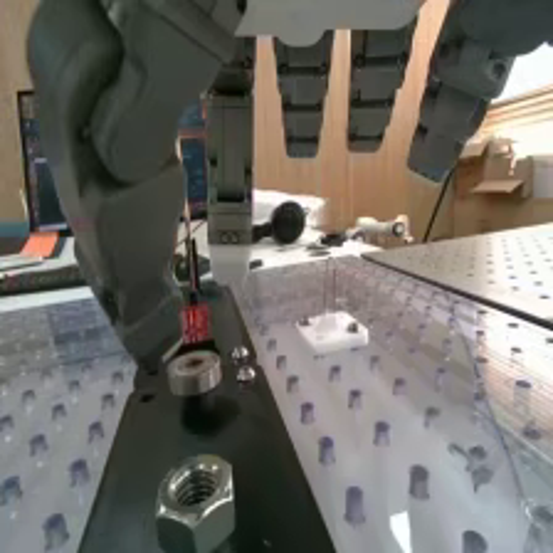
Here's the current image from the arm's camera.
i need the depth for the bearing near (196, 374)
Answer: 14 centimetres
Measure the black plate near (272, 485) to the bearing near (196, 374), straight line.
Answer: 5 centimetres
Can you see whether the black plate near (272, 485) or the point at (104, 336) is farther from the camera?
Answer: The point at (104, 336)
